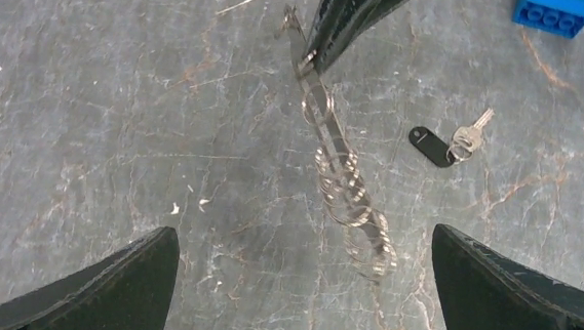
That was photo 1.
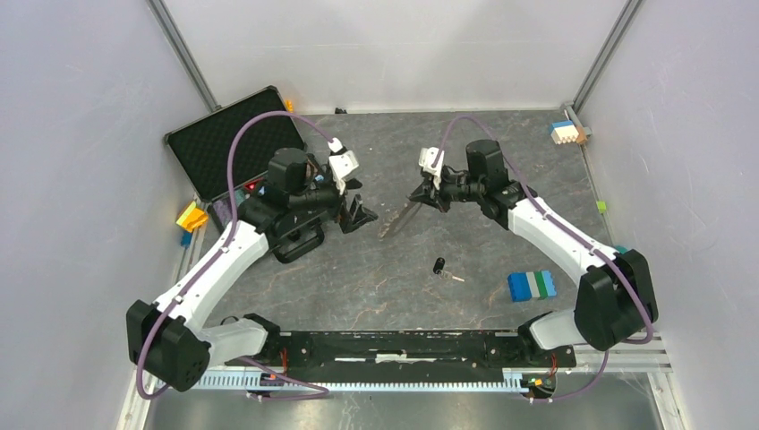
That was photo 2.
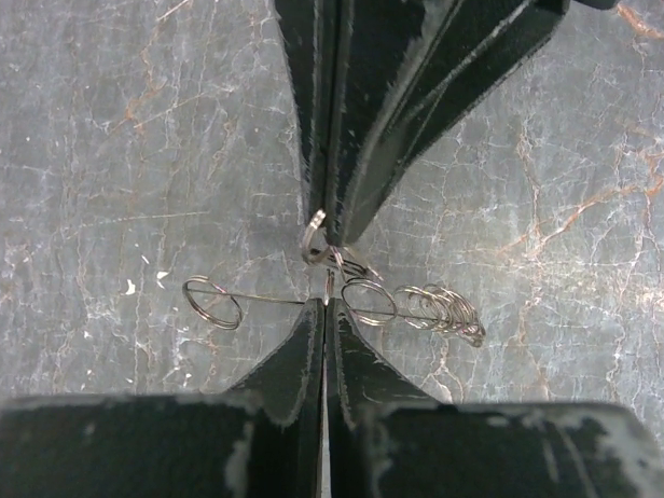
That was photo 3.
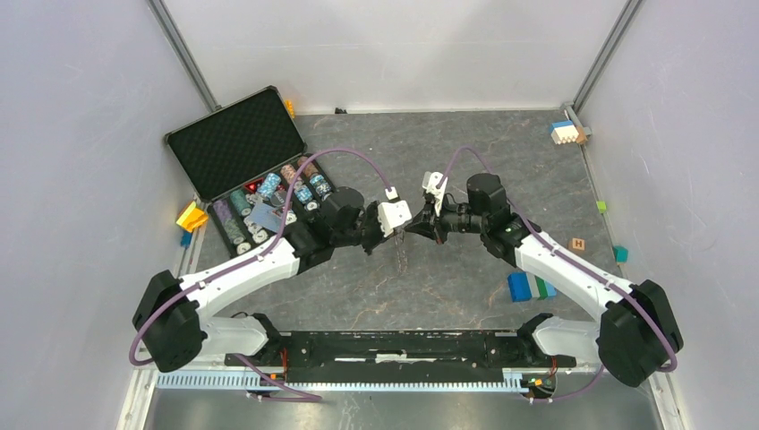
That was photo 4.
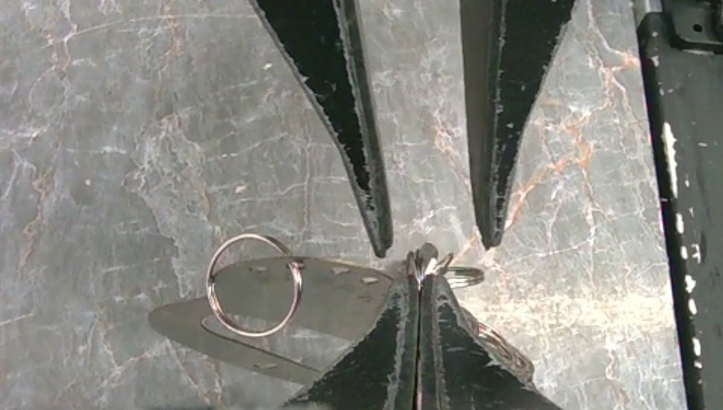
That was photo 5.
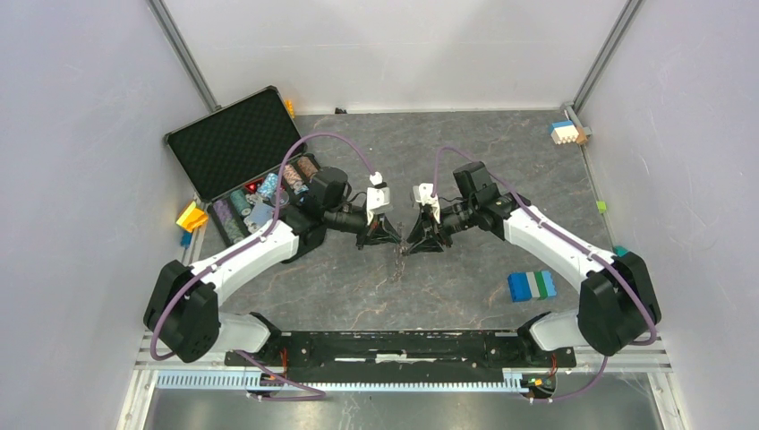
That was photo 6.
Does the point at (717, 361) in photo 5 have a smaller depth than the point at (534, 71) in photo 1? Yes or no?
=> yes
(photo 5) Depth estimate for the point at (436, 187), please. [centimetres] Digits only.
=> 34.1
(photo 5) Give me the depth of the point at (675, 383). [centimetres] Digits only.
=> 30.8
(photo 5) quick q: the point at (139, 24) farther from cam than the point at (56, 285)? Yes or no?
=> yes
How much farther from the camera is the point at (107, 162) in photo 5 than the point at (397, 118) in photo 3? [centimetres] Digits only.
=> 23.8
